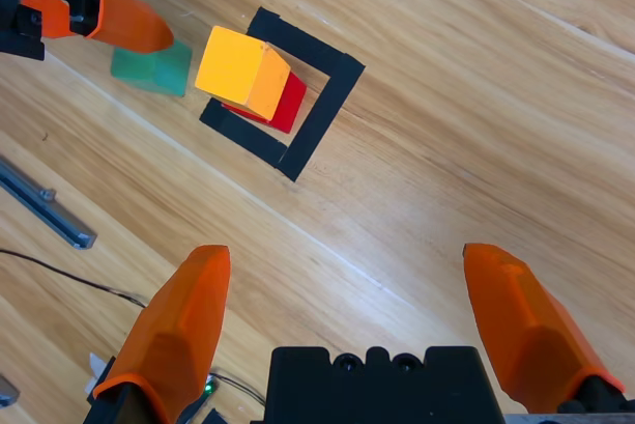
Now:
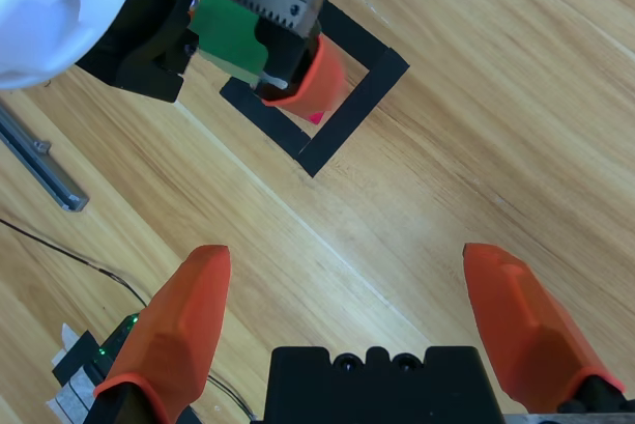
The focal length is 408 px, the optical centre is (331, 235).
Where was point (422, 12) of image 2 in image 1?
[368, 17]
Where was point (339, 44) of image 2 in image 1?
[299, 57]
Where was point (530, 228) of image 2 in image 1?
[498, 195]
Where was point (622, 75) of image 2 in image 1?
[556, 42]
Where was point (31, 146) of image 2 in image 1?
[38, 196]
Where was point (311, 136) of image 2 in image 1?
[287, 144]
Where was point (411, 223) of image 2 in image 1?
[390, 208]
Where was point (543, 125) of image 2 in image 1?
[493, 100]
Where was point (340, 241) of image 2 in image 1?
[328, 235]
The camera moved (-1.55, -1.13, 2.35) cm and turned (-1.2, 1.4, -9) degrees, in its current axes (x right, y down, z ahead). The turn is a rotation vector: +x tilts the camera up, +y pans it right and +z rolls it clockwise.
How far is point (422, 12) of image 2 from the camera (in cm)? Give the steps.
Same point in image 1: (368, 17)
Lens distortion: small
With the camera's turn undone = (368, 17) rotated by (1.2, -1.4, 9) degrees = (393, 14)
Disparity in x = 393 - 422 = -29 px
Pixels from centre = 393 - 331 = 62 px
Depth = (focal length * move right - pixels from centre * move ahead) / disparity = (408 * (-1.55) - 62 * 2.35) / (-29) = (-632.4 - 145.7) / (-29) = -778.1 / (-29) = 26.8 cm
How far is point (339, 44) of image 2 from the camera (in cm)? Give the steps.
Same point in image 1: (299, 57)
Lens distortion: small
With the camera's turn undone = (299, 57) rotated by (1.2, -1.4, 9) degrees = (318, 43)
Disparity in x = 318 - 339 = -21 px
Pixels from centre = 318 - 331 = -13 px
Depth = (focal length * move right - pixels from centre * move ahead) / disparity = (408 * (-1.55) - (-13) * 2.35) / (-21) = (-632.4 - (-30.55)) / (-21) = -601.85 / (-21) = 28.7 cm
